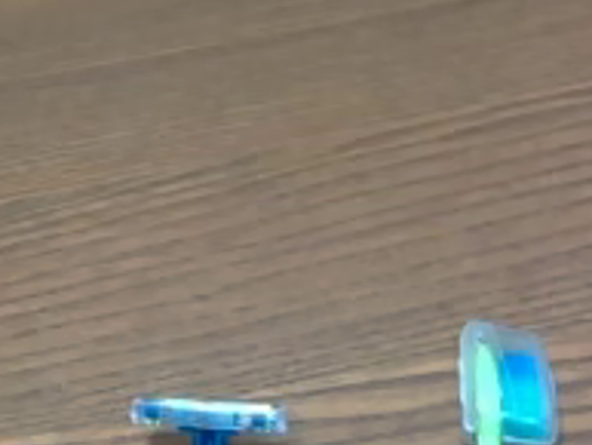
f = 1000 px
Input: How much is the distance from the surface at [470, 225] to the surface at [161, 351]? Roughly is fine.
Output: 0.12 meters
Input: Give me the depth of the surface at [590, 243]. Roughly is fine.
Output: 0.36 meters
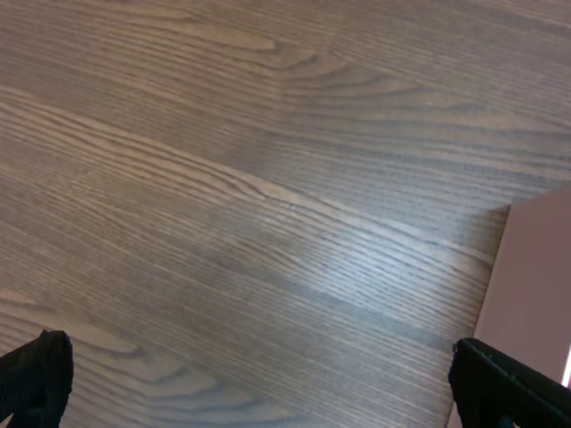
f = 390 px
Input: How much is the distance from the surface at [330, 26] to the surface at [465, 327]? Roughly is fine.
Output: 0.28 meters
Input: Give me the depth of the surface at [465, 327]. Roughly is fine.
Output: 0.30 meters
